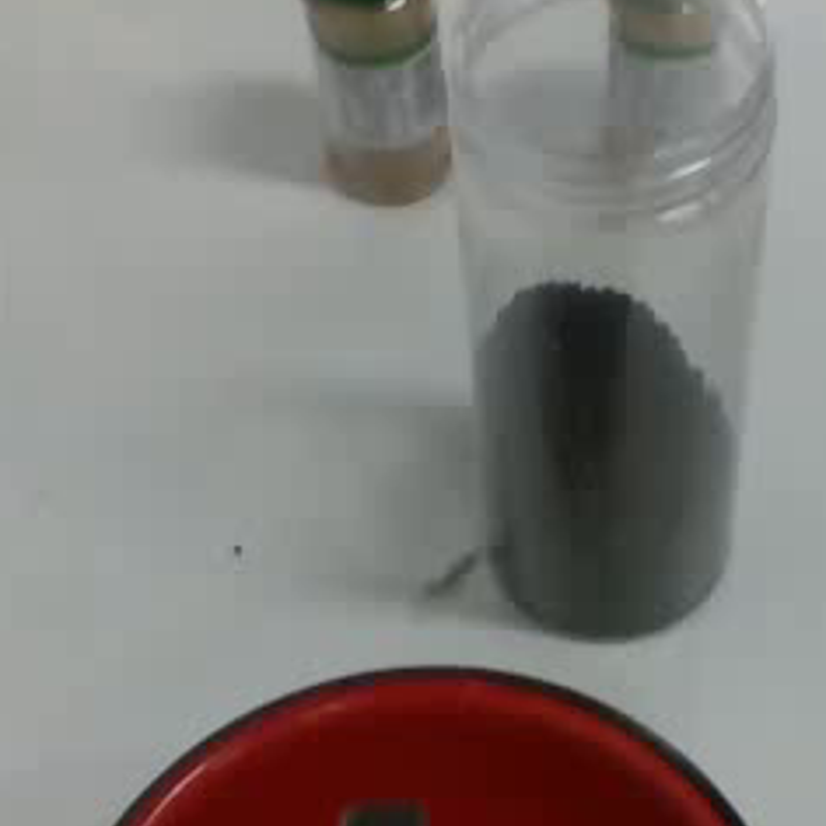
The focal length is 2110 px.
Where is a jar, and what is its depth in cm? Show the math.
Location: (607, 225)
Edges: (468, 288), (758, 271)
Size in pixels = sqrt((758 - 468)^2 + (288 - 271)^2) = 290 px
Physical size: about 6.0 cm
Distance = focal length * physical size / size in pixels = 2110 * 6.0 / 290 = 43.7 cm
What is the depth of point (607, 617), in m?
0.531
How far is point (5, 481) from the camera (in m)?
0.571
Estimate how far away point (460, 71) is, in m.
0.403
